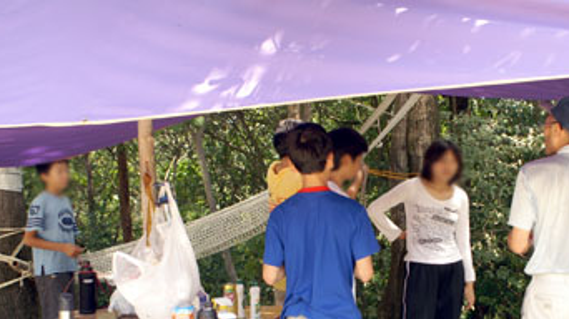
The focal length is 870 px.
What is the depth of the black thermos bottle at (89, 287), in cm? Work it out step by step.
Edge pixels: (87, 260), (88, 314)
Real size ≈ 32.2 cm
Size in the image = √((88 − 87)² + (314 − 260)²) = 54 px
Distance = focal length × real size ÷ size in the image = 870 × 32.2 ÷ 54 = 518.8 cm
